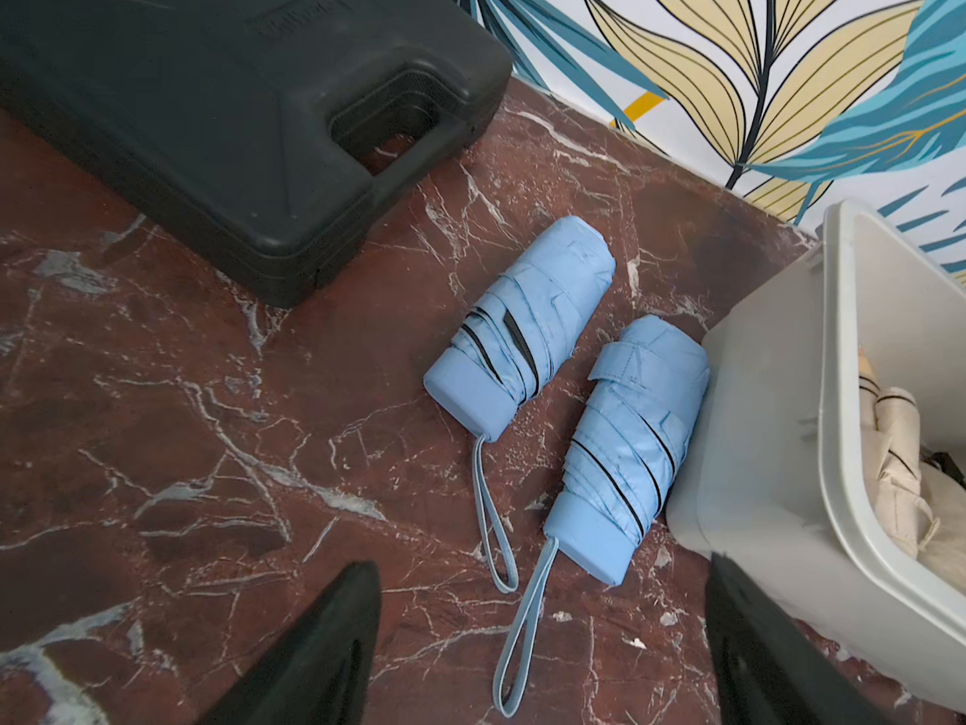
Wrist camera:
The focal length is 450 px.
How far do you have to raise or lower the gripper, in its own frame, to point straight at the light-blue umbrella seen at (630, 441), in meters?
0.094 metres down
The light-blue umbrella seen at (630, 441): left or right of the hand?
Right
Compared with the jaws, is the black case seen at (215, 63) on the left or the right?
Left
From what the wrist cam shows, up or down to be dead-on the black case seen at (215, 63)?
Up
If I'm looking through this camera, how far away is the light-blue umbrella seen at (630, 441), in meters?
0.271 metres
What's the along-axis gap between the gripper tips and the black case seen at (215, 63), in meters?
0.189 metres
